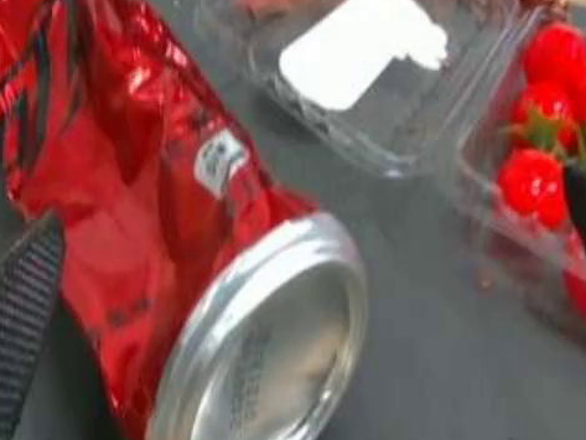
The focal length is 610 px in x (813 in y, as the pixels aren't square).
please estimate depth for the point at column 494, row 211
20.3 cm
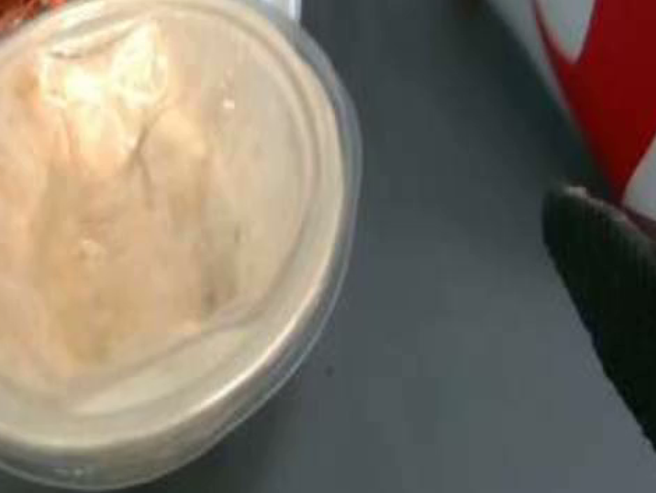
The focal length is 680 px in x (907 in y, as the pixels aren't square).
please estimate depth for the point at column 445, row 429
23.5 cm
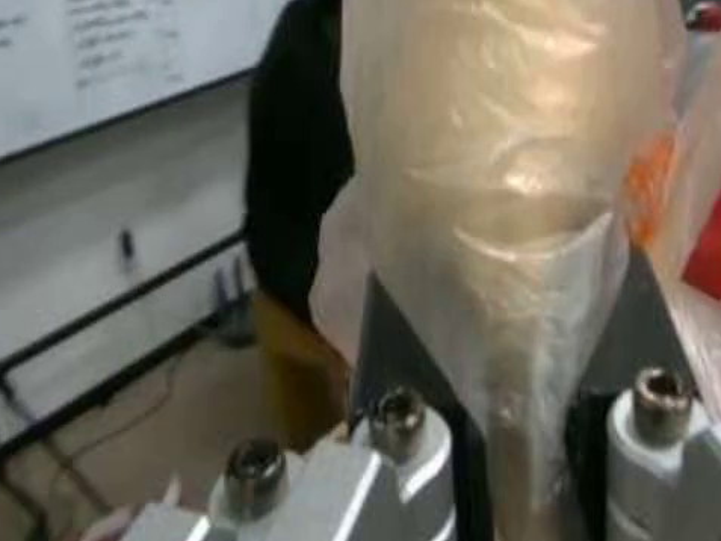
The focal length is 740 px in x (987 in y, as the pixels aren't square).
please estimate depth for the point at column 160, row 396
274.2 cm
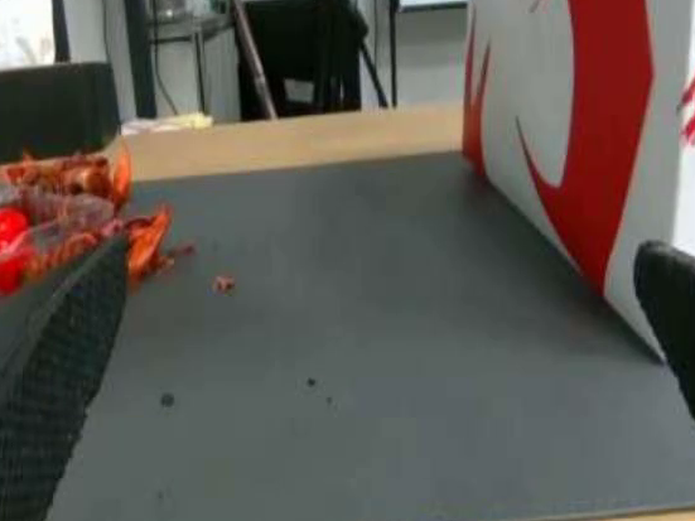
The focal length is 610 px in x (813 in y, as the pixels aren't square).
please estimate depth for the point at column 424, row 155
55.8 cm
